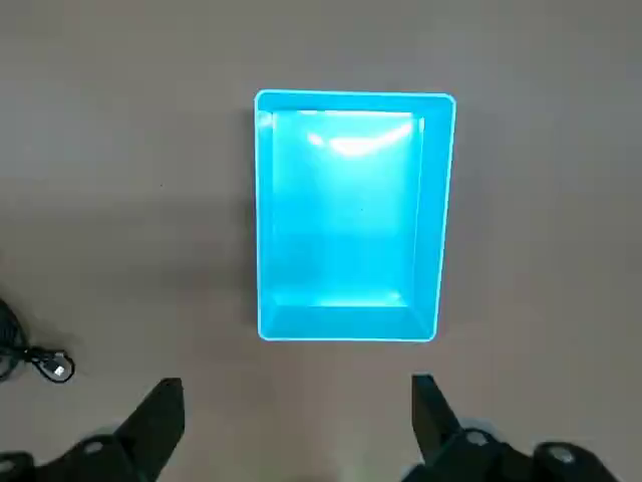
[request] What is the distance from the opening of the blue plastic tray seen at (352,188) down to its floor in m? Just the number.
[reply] 0.098
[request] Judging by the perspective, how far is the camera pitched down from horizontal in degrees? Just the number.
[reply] 78
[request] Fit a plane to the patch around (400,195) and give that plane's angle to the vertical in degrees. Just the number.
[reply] 89
